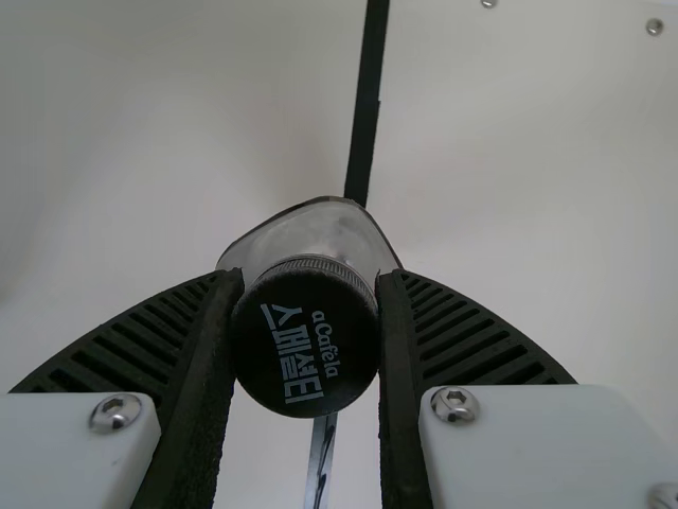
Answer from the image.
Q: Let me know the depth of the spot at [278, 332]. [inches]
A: 3.9 in
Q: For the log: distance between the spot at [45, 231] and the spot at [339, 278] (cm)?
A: 31.7 cm
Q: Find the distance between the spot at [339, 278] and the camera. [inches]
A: 3.8 in
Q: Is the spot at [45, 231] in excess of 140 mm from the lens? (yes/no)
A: Yes
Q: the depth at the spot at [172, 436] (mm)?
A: 66 mm
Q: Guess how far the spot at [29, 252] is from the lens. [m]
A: 0.317 m
